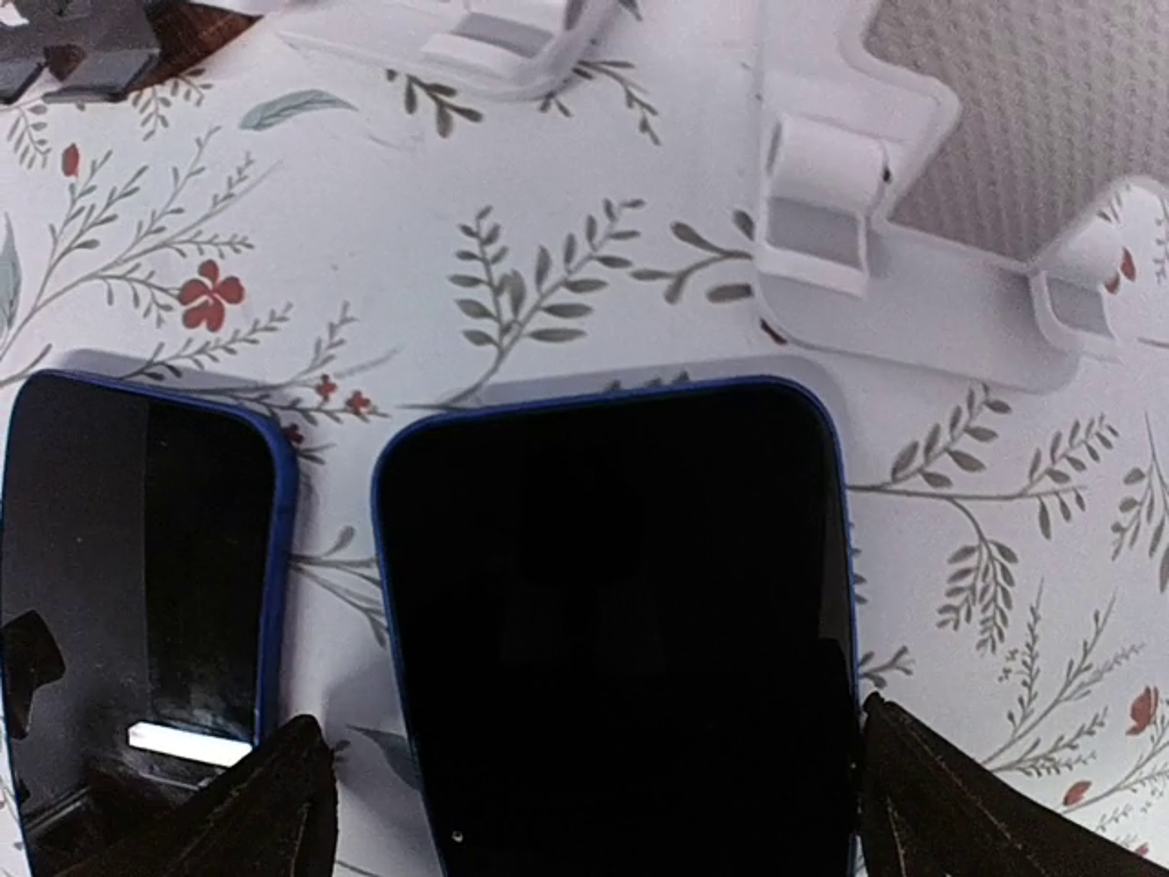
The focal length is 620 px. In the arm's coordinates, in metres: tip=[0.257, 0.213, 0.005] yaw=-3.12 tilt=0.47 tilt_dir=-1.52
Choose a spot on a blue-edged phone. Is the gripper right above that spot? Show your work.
Blue-edged phone: at (612, 622)
Spot straight below the gripper: (595, 753)
Error right in the picture ≈ 0.004 m
Error up in the picture ≈ 0.024 m
Picture right, in the arm's axes = (cos(yaw), sin(yaw)) = (cos(-3.12), sin(-3.12)) = (-1.000, -0.022)
Picture up, in the arm's axes = (-sin(yaw), cos(yaw)) = (0.022, -1.000)
Move = error right × picture right + error up × picture up = 0.004 × (-1.000, -0.022) + 0.024 × (0.022, -1.000) = (-0.003, -0.024) m
Goal = tip + move = (0.257, 0.213) + (-0.003, -0.024) = (0.254, 0.189) m
Length of the move = √((-0.003)² + (-0.024)²) = 0.024 m
Lined up (within 0.02 m)? 0.024 ≥ 0.02, so no
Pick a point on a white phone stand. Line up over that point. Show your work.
White phone stand: at (914, 211)
Spot straight below the gripper: (595, 753)
Error right in the picture ≈ 0.049 m
Error up in the picture ≈ 0.083 m
Picture right, in the arm's axes = (cos(yaw), sin(yaw)) = (cos(-3.12), sin(-3.12)) = (-1.000, -0.022)
Picture up, in the arm's axes = (-sin(yaw), cos(yaw)) = (0.022, -1.000)
Move = error right × picture right + error up × picture up = 0.049 × (-1.000, -0.022) + 0.083 × (0.022, -1.000) = (-0.047, -0.084) m
Goal = tip + move = (0.257, 0.213) + (-0.047, -0.084) = (0.210, 0.129) m
Length of the move = √((-0.047)² + (-0.084)²) = 0.096 m
Lined up before the move (within 0.02 m)? 0.096 ≥ 0.02, so no
